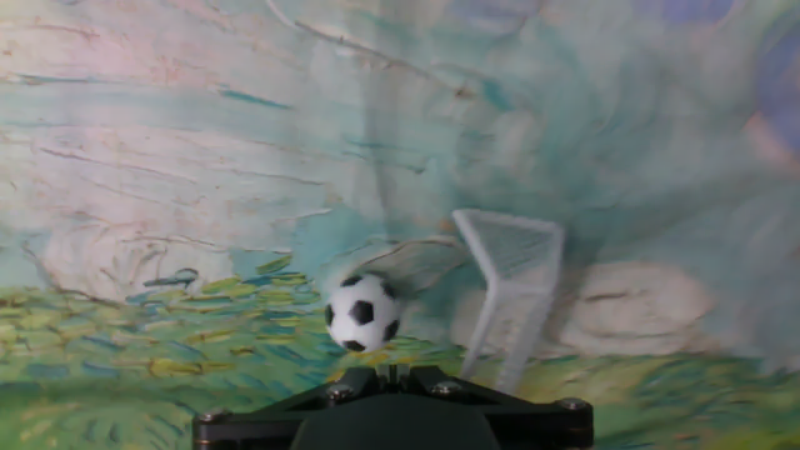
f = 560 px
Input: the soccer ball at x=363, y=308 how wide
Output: 3.5 centimetres
